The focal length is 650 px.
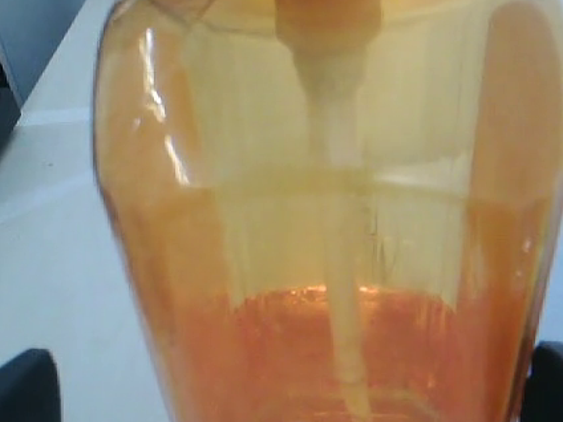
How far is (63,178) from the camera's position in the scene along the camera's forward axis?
43.0cm

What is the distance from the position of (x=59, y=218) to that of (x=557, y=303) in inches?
10.98

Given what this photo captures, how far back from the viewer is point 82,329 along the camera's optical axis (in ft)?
1.058

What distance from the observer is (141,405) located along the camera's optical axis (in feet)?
0.935

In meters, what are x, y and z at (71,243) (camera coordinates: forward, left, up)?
(0.376, 0.120, -0.019)

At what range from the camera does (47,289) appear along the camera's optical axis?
346mm

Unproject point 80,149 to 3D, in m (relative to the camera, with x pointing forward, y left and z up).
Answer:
(0.457, 0.139, 0.043)

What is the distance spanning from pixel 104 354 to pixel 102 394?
0.075 feet

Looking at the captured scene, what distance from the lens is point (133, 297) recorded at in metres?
0.336

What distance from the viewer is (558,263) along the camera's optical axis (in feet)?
1.042

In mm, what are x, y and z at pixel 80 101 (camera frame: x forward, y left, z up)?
(514, 156, 85)

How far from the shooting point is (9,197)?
0.416 meters

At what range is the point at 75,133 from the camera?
47.6cm

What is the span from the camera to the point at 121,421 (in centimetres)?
27.9

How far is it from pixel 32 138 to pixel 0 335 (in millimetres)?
192
